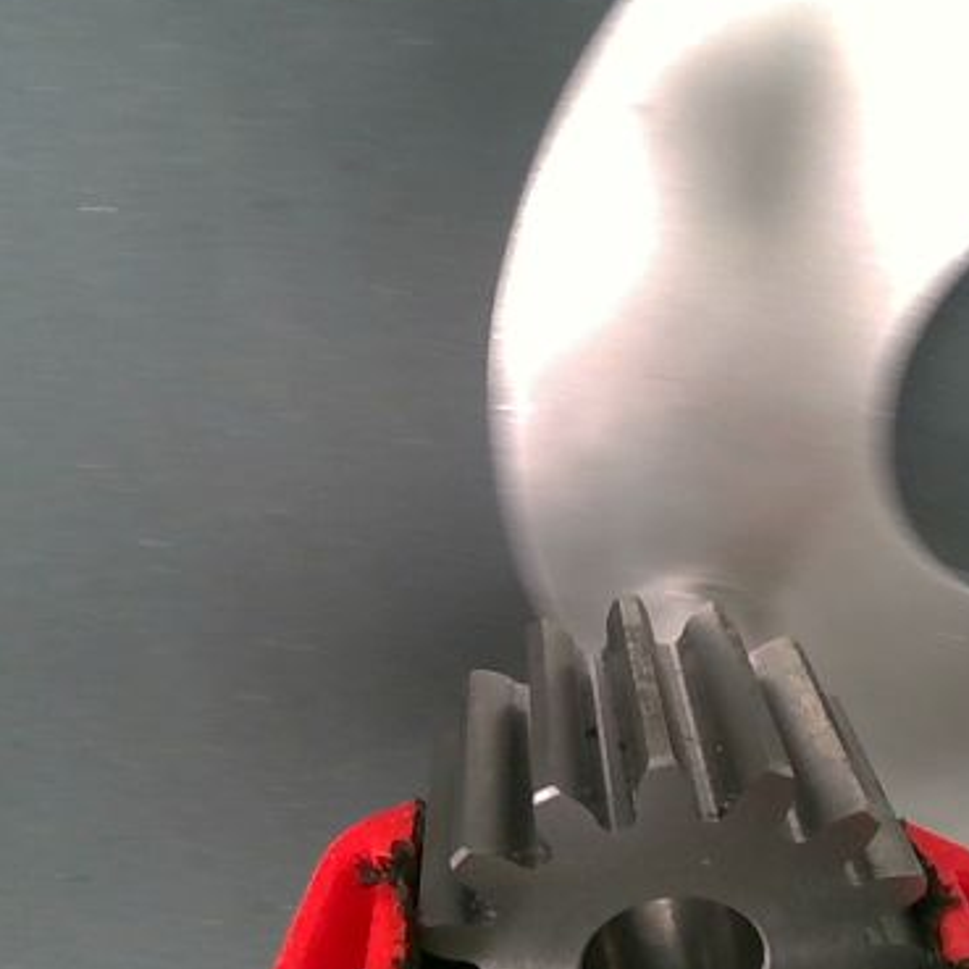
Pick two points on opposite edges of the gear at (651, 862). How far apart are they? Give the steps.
Actual span ≈ 3.7 cm
Edges: (427, 948), (874, 778)
Span in the image = √((874 − 427)² + (948 − 778)²) = 478 px
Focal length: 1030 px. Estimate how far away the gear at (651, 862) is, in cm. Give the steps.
Depth = focal length × actual span / span in the image = 1030 × 3.7 / 478 = 8.0 cm
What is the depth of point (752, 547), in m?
0.121
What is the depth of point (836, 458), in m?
0.117
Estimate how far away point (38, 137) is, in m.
0.106
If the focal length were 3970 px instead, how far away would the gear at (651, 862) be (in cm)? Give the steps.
Depth = focal length × actual span / span in the image = 3970 × 3.7 / 478 = 30.7 cm
